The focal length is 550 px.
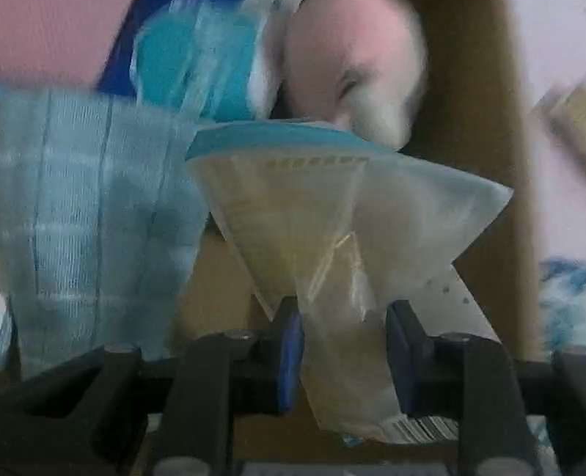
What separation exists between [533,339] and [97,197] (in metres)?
0.18

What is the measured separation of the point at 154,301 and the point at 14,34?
0.515 feet

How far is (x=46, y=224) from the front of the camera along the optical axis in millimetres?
200

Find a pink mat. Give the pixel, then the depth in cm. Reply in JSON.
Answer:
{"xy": [574, 15], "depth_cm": 48.4}

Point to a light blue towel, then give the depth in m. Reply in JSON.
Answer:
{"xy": [90, 198], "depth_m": 0.211}

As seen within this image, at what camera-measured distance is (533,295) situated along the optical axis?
19.8 cm

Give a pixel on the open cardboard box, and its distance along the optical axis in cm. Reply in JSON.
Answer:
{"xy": [512, 125], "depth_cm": 22.7}

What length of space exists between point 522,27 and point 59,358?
45.1 cm

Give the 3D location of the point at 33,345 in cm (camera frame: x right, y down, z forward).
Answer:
(-10.7, 4.5, 20.5)

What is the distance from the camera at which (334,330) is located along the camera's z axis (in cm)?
13.3

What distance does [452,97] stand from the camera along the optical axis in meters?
0.27

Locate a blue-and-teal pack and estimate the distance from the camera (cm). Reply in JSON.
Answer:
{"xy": [200, 37], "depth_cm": 25.1}

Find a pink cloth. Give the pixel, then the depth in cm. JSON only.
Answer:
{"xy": [53, 15], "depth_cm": 25.6}

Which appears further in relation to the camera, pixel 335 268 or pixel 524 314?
pixel 524 314

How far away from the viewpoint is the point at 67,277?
0.20 meters

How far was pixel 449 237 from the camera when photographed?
12.7 cm

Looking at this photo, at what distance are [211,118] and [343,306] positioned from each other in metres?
0.14

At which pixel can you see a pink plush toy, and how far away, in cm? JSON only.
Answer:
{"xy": [358, 59], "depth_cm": 23.3}

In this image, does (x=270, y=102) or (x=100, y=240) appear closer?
(x=100, y=240)

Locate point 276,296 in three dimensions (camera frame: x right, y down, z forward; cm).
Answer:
(-0.4, 1.4, 13.4)

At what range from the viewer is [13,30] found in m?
0.24

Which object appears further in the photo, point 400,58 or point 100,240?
point 400,58

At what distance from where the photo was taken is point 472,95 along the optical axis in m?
0.26
